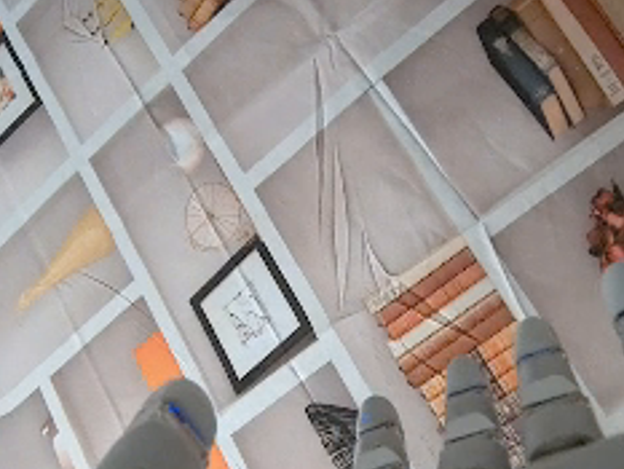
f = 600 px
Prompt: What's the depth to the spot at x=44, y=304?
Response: 0.665 meters

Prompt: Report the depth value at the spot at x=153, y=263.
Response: 0.622 meters

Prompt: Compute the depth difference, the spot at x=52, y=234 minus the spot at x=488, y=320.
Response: 0.175 meters

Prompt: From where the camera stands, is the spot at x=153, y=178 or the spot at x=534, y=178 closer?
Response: the spot at x=534, y=178

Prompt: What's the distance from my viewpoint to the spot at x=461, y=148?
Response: 0.537 meters

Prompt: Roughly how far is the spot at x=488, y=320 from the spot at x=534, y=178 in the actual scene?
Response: 0.118 meters

